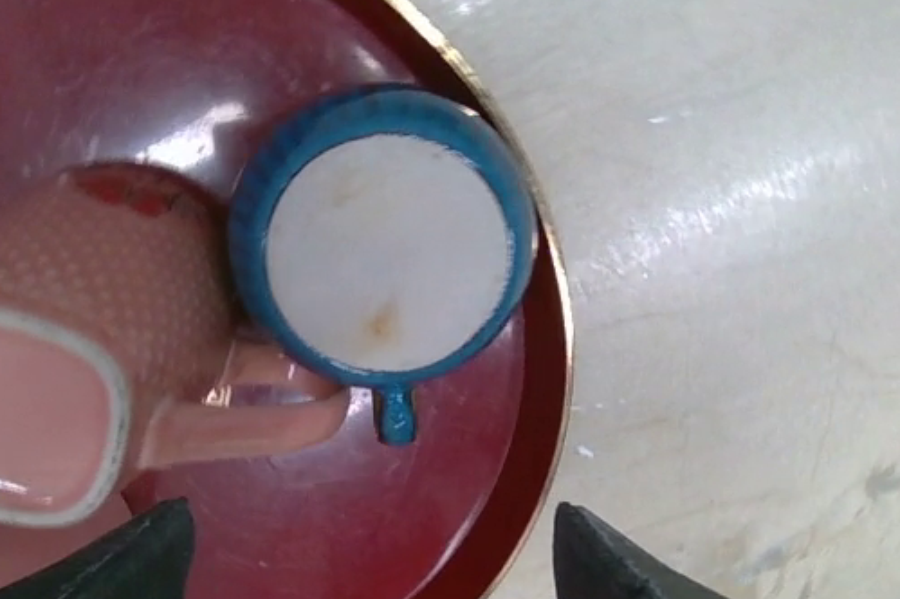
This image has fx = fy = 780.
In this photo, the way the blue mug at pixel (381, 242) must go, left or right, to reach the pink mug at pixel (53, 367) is left.
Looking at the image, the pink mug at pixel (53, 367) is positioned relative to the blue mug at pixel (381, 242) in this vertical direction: down.
